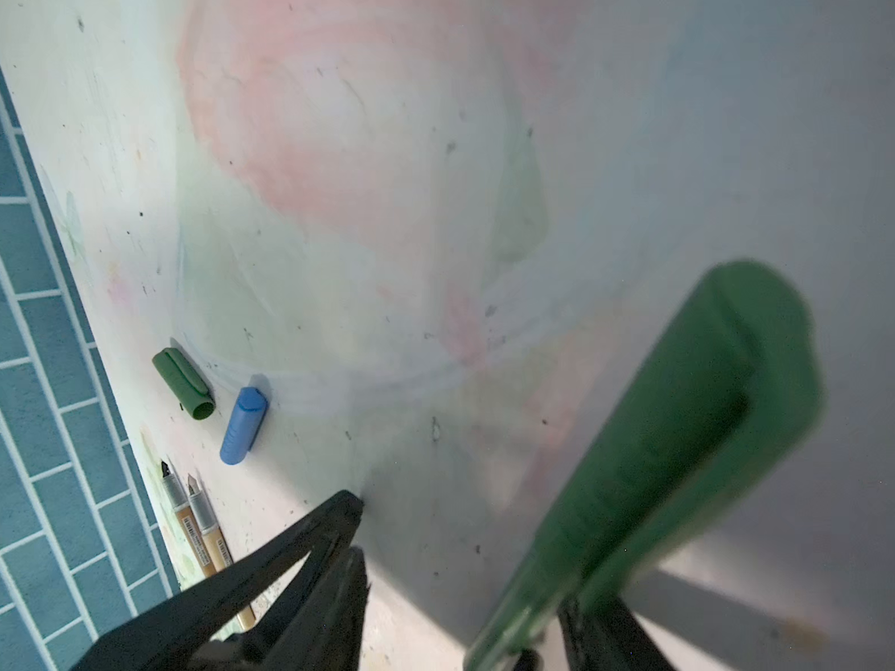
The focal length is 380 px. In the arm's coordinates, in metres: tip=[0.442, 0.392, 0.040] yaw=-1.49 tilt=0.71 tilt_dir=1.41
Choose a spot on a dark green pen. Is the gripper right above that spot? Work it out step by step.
Dark green pen: at (517, 623)
Where the gripper would land: (495, 522)
Error right in the image ≈ 0.010 m
Error up in the image ≈ -0.025 m
Image right, in the arm's axes = (cos(yaw), sin(yaw)) = (cos(-1.49), sin(-1.49)) = (0.081, -0.997)
Image up, in the arm's axes = (-sin(yaw), cos(yaw)) = (0.997, 0.081)
Move = error right × image right + error up × image up = 0.010 × (0.081, -0.997) + (-0.025) × (0.997, 0.081) = (-0.024, -0.012) m
New position = tip + move = (0.442, 0.392) + (-0.024, -0.012) = (0.418, 0.380) m
Distance to move = √((-0.024)² + (-0.012)²) = 0.027 m
Lined up (within 0.02 m)? 0.027 ≥ 0.02, so no
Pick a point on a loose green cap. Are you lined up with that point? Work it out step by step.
Loose green cap: at (183, 384)
Where the gripper would land: (495, 522)
Error right in the image ≈ -0.212 m
Error up in the image ≈ -0.013 m (measured parallel to the ground, though from here the point appears above the landing spot)
Image right, in the arm's axes = (cos(yaw), sin(yaw)) = (cos(-1.49), sin(-1.49)) = (0.081, -0.997)
Image up, in the arm's axes = (-sin(yaw), cos(yaw)) = (0.997, 0.081)
Move = error right × image right + error up × image up = -0.212 × (0.081, -0.997) + (-0.013) × (0.997, 0.081) = (-0.030, 0.210) m
New position = tip + move = (0.442, 0.392) + (-0.030, 0.210) = (0.412, 0.602) m
Distance to move = √((-0.030)² + 0.210²) = 0.212 m
Lined up (within 0.02 m)? 0.212 ≥ 0.02, so no
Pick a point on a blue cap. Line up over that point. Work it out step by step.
Blue cap: at (244, 425)
Where the gripper would land: (495, 522)
Error right in the image ≈ -0.135 m
Error up in the image ≈ -0.013 m (measured parallel to the ground, though from here the point appears above the landing spot)
Image right, in the arm's axes = (cos(yaw), sin(yaw)) = (cos(-1.49), sin(-1.49)) = (0.081, -0.997)
Image up, in the arm's axes = (-sin(yaw), cos(yaw)) = (0.997, 0.081)
Move = error right × image right + error up × image up = -0.135 × (0.081, -0.997) + (-0.013) × (0.997, 0.081) = (-0.024, 0.134) m
New position = tip + move = (0.442, 0.392) + (-0.024, 0.134) = (0.418, 0.526) m
Distance to move = √((-0.024)² + 0.134²) = 0.136 m
Lined up already (within 0.02 m)? 0.136 ≥ 0.02, so no
